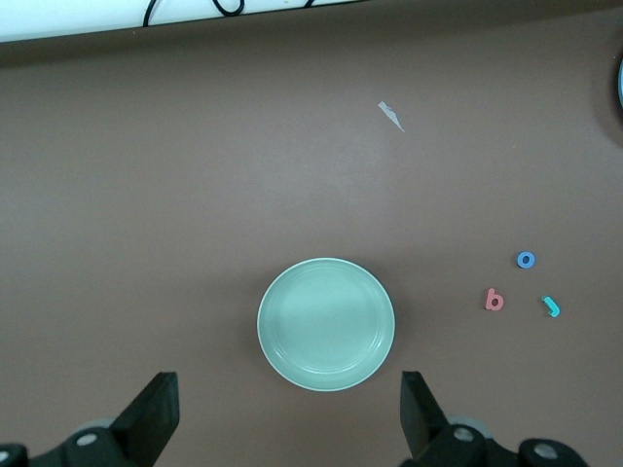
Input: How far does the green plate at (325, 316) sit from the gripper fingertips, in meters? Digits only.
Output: 0.403
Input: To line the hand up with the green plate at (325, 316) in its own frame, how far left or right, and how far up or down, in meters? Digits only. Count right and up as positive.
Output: 0.026, -0.090
